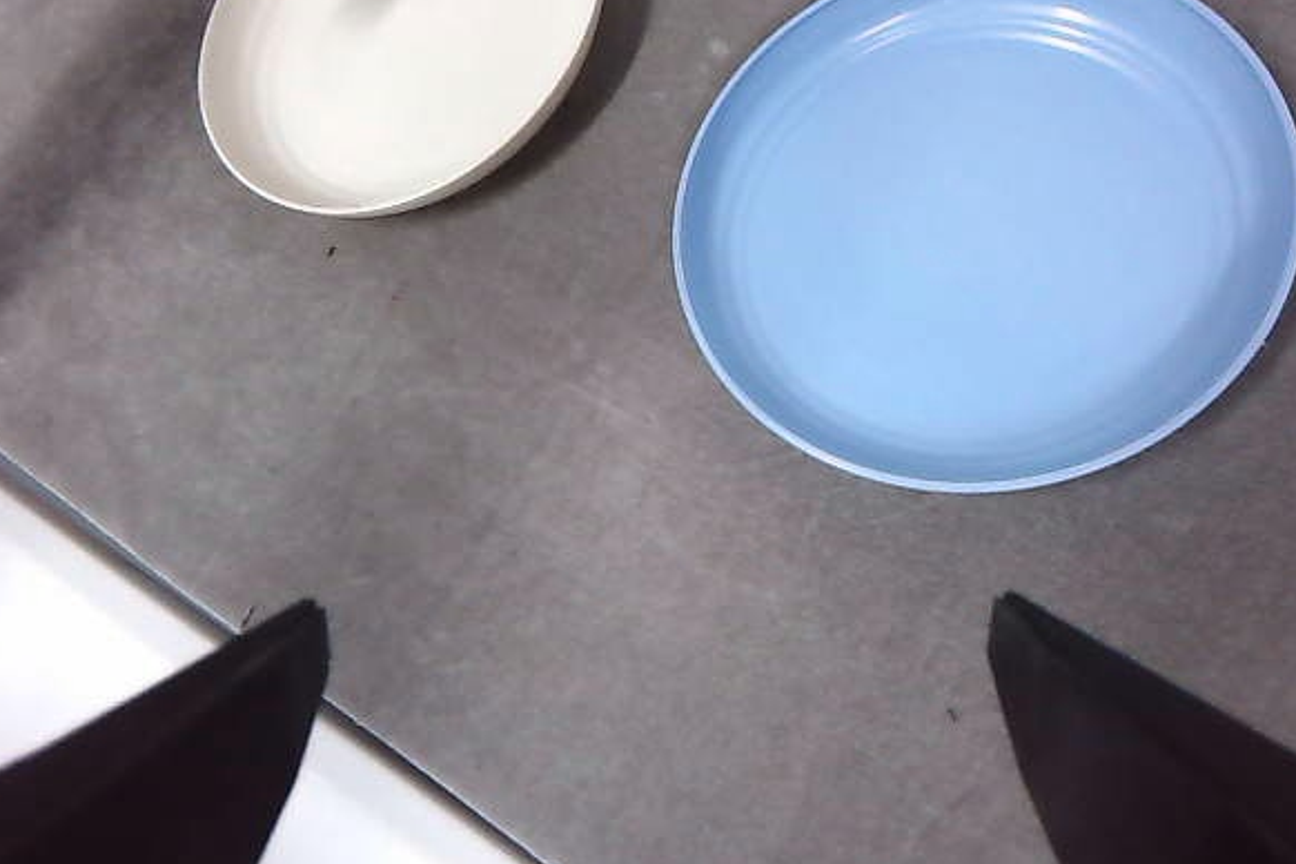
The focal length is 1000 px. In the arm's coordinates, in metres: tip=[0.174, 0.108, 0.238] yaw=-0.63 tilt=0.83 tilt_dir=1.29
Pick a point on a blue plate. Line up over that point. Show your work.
Blue plate: pixel (996, 217)
Going straight down, the gripper lands at: (898, 743)
Gap right in the picture: about 0.049 m
Gap up in the picture: about 0.174 m
Picture right, in the arm's axes = (cos(yaw), sin(yaw)) = (cos(-0.63), sin(-0.63)) = (0.808, -0.589)
Picture up, in the arm's axes = (-sin(yaw), cos(yaw)) = (0.589, 0.808)
Move = gap right * picture right + gap up * picture up = 0.049 * (0.808, -0.589) + 0.174 * (0.589, 0.808) = (0.142, 0.112) m
Target = tip + move = (0.174, 0.108) + (0.142, 0.112) = (0.316, 0.220) m
Length of the move = sqrt(0.142^2 + 0.112^2) = 0.181 m
Lined up before the move (within 0.02 m)? 0.181 >= 0.02, so no
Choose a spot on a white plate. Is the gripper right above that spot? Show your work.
White plate: pixel (408, 36)
Going straight down, the gripper lands at: (898, 743)
Gap right in the picture: about -0.193 m
Gap up in the picture: about 0.305 m
Picture right, in the arm's axes = (cos(yaw), sin(yaw)) = (cos(-0.63), sin(-0.63)) = (0.808, -0.589)
Picture up, in the arm's axes = (-sin(yaw), cos(yaw)) = (0.589, 0.808)
Move = gap right * picture right + gap up * picture up = -0.193 * (0.808, -0.589) + 0.305 * (0.589, 0.808) = (0.024, 0.360) m
Target = tip + move = (0.174, 0.108) + (0.024, 0.360) = (0.198, 0.468) m
Length of the move = sqrt(0.024^2 + 0.360^2) = 0.361 m
Lined up (within 0.02 m)? 0.361 >= 0.02, so no
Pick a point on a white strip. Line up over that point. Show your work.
White strip: pixel (30, 626)
Going straight down, the gripper lands at: (898, 743)
Gap right in the picture: about -0.354 m
Gap up in the picture: about 0.048 m
Picture right, in the arm's axes = (cos(yaw), sin(yaw)) = (cos(-0.63), sin(-0.63)) = (0.808, -0.589)
Picture up, in the arm's axes = (-sin(yaw), cos(yaw)) = (0.589, 0.808)
Move = gap right * picture right + gap up * picture up = -0.354 * (0.808, -0.589) + 0.048 * (0.589, 0.808) = (-0.258, 0.247) m
Target = tip + move = (0.174, 0.108) + (-0.258, 0.247) = (-0.084, 0.355) m
Length of the move = sqrt((-0.258)^2 + 0.247^2) = 0.357 m
Lined up before the move (within 0.02 m)? 0.357 >= 0.02, so no
